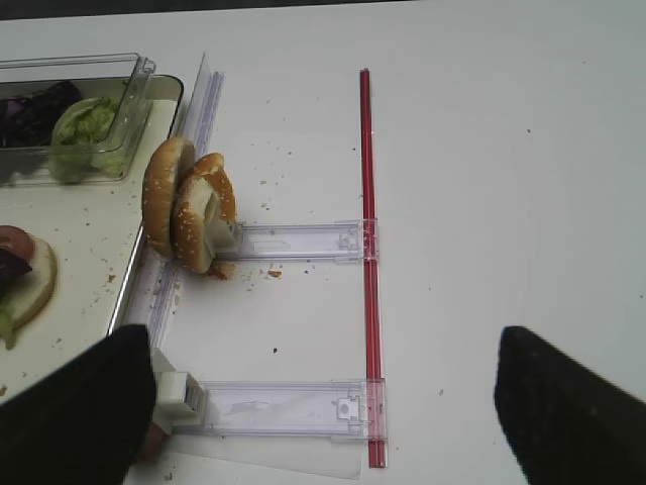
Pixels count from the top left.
Do I correct left or right to get aligned with the red strip at (370, 282)?
I'm going with right.
Question for the scene: gripper goes 0.4 metres ahead in its facing direction — is the red strip at (370, 282) still beyond it? Write 1 for yes and 0 for no.
0
